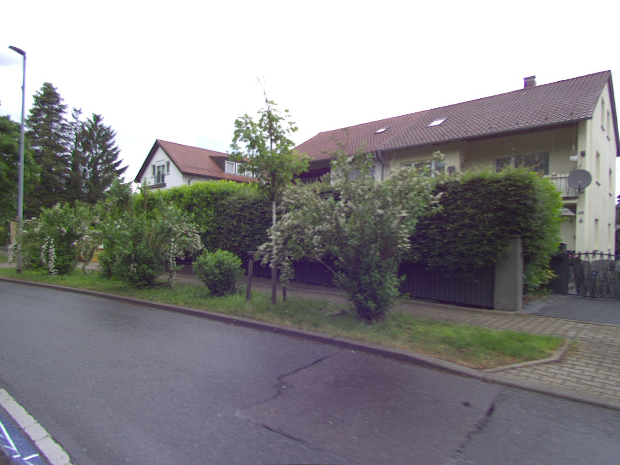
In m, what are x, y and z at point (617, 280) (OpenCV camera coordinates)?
(7.29, 1.11, 9.26)

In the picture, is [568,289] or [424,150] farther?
[424,150]

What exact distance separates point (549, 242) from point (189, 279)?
34.6ft

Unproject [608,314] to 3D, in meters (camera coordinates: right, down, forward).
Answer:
(4.94, 1.33, 6.47)

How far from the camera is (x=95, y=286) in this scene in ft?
36.3

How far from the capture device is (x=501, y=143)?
17658 millimetres

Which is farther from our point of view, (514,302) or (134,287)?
(134,287)

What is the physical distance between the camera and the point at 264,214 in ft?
36.9

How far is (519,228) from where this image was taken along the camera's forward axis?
7666 millimetres

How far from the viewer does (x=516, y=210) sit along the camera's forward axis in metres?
6.99

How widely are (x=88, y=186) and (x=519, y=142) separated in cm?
3845

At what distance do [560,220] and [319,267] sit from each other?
17.9ft

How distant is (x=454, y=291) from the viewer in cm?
786

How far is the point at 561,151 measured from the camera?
52.6 ft

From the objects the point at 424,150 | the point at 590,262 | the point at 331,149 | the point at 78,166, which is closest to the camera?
the point at 331,149

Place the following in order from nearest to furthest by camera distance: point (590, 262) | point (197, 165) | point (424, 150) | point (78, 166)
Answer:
point (590, 262), point (424, 150), point (197, 165), point (78, 166)

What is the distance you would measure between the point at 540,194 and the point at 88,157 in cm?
4740

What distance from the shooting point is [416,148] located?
19.3 meters

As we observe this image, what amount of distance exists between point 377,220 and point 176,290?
6.07m

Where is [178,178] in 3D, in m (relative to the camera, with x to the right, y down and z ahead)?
(-12.09, -4.86, 35.37)

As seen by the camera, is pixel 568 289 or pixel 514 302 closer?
pixel 514 302

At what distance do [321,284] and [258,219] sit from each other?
2716mm

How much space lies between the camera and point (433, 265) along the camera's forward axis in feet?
25.7
